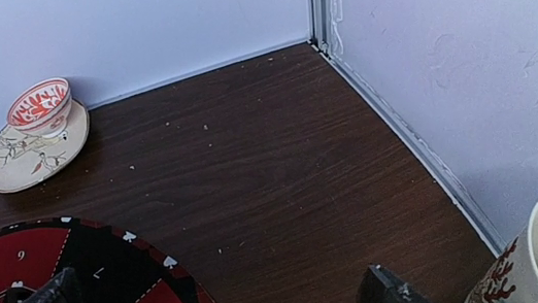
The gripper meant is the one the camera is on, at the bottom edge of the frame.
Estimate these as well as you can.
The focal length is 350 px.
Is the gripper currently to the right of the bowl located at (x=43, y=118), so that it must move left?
yes
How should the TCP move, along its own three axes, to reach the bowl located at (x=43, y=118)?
left by 0.247 metres, down by 0.107 metres, forward by 0.345 metres
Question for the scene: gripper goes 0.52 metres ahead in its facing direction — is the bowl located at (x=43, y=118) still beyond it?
no
